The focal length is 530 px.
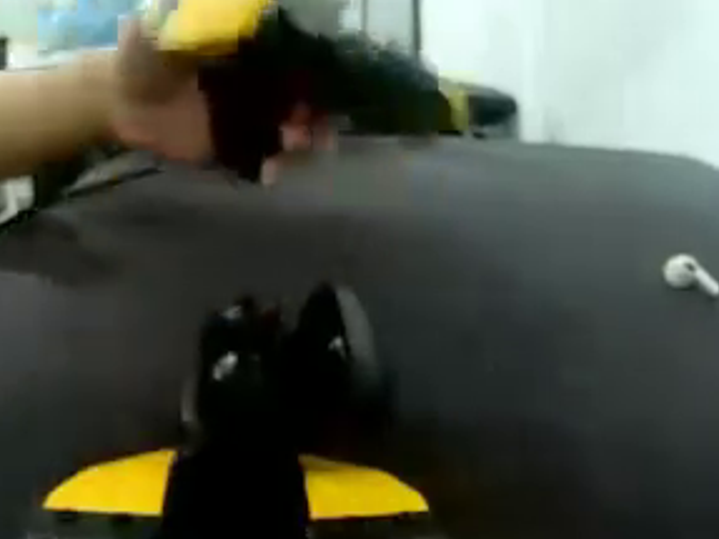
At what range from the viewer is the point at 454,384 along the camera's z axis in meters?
0.170

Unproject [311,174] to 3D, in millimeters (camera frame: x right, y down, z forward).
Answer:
(-39, -79, 432)

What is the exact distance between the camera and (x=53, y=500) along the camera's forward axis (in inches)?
3.16

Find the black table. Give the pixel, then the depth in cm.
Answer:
(564, 437), 14.5 cm

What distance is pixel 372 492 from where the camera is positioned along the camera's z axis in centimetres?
9.7

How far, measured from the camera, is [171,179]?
40.6cm

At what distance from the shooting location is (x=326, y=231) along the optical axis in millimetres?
302

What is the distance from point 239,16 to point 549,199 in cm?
31.8

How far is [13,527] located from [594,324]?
214mm

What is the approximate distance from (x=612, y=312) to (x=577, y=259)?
6.0cm

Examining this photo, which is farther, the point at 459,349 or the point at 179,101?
the point at 179,101

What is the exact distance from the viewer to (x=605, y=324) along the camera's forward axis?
20.7 centimetres

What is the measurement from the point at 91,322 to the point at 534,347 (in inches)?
6.78

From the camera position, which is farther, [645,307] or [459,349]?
[645,307]

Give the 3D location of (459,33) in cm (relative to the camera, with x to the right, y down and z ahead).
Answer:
(37.0, -77.6, 164.9)

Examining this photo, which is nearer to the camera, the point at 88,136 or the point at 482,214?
the point at 88,136

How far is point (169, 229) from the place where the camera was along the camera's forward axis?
29.6 centimetres

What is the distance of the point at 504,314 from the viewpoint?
0.707ft
